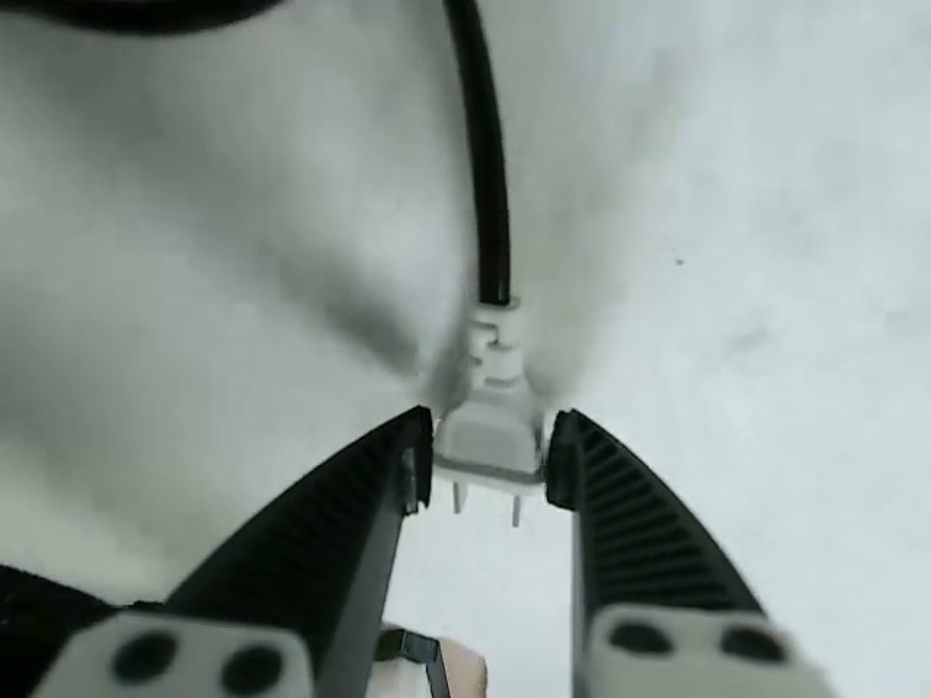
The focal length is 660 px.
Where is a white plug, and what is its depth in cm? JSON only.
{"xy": [489, 436], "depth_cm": 12.3}
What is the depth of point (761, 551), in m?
0.148
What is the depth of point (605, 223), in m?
0.099
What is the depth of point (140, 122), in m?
0.099
